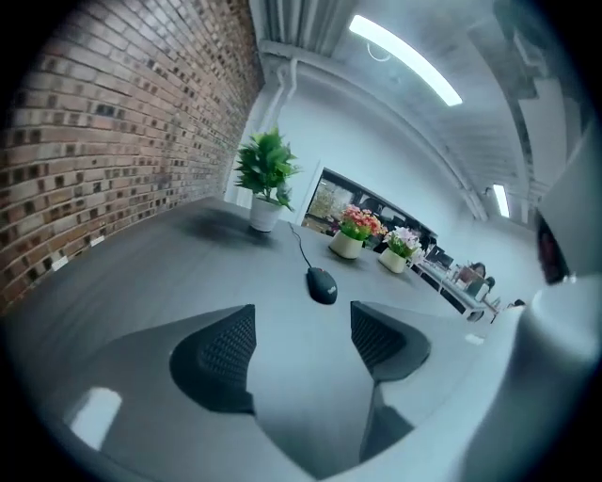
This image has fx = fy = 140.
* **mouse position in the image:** (321,284)
